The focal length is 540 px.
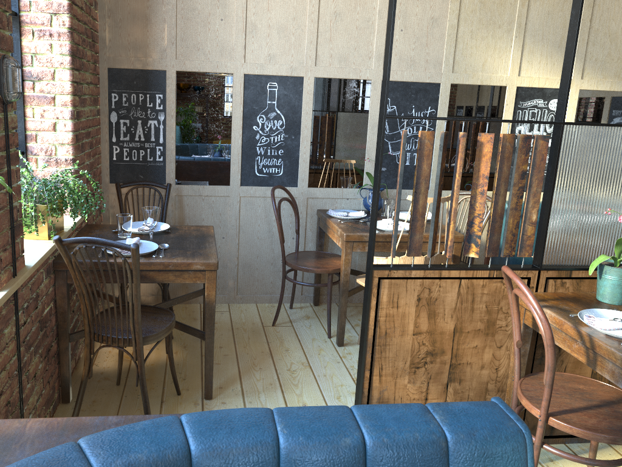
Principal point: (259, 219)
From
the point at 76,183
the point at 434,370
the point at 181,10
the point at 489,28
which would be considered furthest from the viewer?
the point at 489,28

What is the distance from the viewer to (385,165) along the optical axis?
3880 millimetres

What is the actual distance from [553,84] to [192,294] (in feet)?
9.80

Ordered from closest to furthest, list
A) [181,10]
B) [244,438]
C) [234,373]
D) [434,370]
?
[244,438] < [434,370] < [234,373] < [181,10]

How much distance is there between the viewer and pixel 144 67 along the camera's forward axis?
139 inches

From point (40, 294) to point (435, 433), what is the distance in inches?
67.8

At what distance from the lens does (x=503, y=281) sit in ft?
7.28

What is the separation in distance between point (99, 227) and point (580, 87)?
352cm

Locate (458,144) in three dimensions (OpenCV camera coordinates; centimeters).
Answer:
(78, -30, 210)

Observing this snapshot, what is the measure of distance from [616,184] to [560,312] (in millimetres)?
634

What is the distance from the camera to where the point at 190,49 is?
140 inches

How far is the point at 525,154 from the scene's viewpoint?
83.5 inches

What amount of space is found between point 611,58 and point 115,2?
354 centimetres

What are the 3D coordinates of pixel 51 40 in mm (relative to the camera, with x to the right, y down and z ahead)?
(-1061, -907, 2713)

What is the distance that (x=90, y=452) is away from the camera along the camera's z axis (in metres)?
0.97

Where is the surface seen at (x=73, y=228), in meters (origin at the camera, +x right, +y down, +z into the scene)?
(-0.86, 0.04, 2.46)

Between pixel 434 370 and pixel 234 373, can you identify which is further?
pixel 234 373

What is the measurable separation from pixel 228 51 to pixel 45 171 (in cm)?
147

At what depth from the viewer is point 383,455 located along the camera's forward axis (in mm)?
1044

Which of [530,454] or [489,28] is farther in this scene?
[489,28]

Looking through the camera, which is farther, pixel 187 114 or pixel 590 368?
pixel 187 114

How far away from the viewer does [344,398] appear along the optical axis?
8.96 ft

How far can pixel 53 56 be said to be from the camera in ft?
8.93
